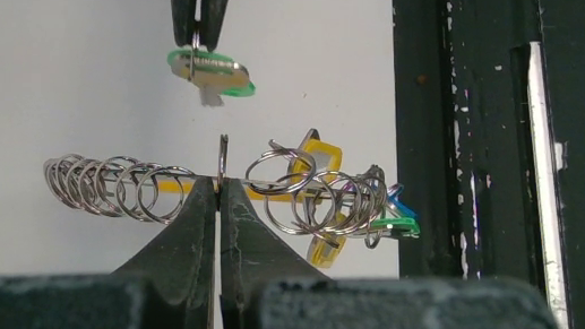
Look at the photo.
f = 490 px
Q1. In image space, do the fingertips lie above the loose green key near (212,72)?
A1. Nope.

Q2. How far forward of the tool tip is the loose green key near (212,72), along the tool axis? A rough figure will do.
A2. The remaining forward travel before the fingers are even with the loose green key near (212,72) is 3 cm.

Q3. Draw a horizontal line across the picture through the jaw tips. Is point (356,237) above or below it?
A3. Point (356,237) appears below the jaw tips in the picture.

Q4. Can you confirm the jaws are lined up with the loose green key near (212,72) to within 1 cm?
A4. Nope.

